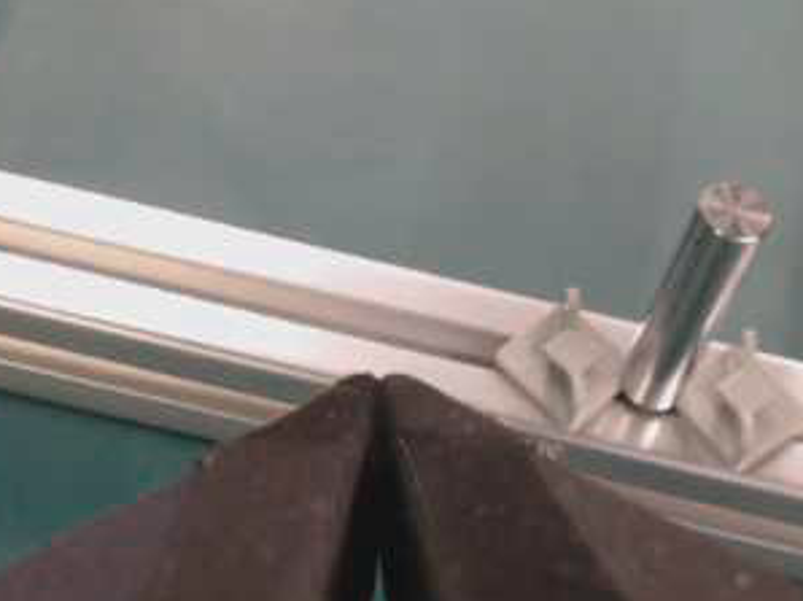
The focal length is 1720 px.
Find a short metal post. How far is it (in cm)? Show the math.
Position in the image: (734, 214)
Edges: (663, 281), (723, 311)
Apparent span = sqrt((723 - 663)**2 + (311 - 281)**2) = 67 px
Physical span ~ 1.1 cm
Depth = focal length * physical span / apparent span = 1720 * 1.1 / 67 = 28.2 cm
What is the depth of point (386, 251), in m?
0.365
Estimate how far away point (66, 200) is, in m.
0.331
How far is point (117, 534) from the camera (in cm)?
10.1
